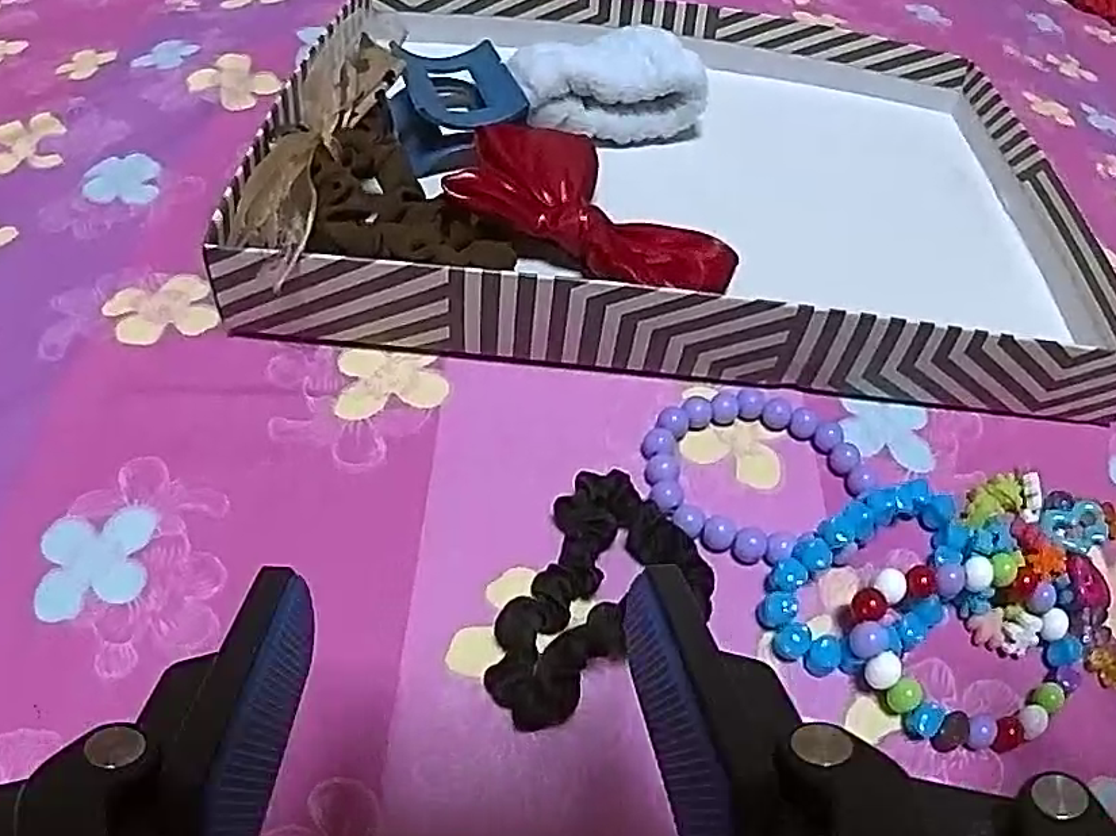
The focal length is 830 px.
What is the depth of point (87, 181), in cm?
33.4
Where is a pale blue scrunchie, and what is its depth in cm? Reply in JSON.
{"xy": [609, 88], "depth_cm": 32.6}
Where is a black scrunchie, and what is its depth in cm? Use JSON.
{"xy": [582, 616], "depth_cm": 20.3}
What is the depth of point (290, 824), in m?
0.168
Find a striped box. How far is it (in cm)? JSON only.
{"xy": [677, 345], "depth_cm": 24.5}
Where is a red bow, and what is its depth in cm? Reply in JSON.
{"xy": [582, 217], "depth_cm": 28.0}
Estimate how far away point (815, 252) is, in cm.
30.5
